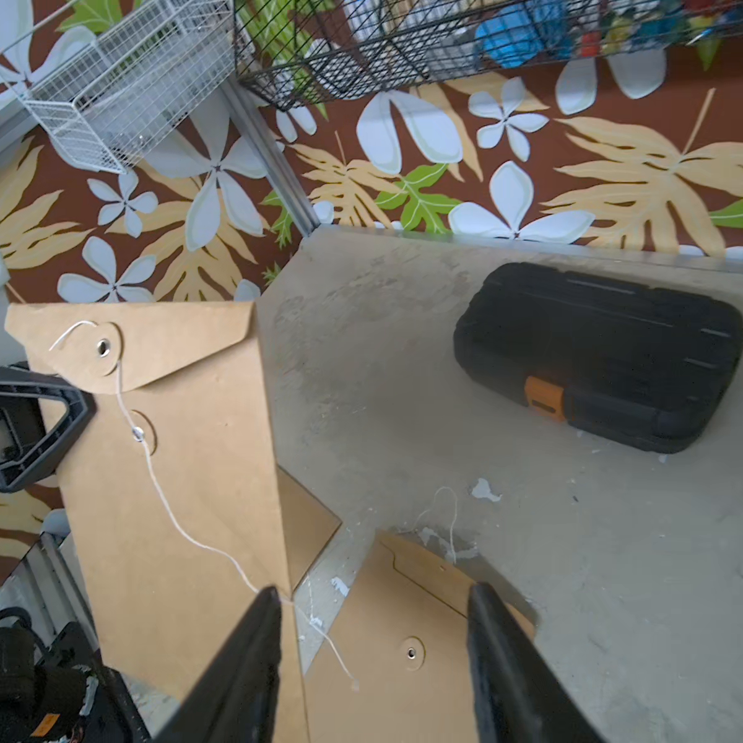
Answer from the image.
Is the orange latch at <545, 395> at a distance of less than 6in from the tips of the gripper fingers? -> No
From the tips of the fingers, how far forward along the approach axis is the black tool case at <611, 354>? A rough figure will do. -> 12in
The black tool case at <611, 354>, relative to the gripper: left side or right side? -> Right
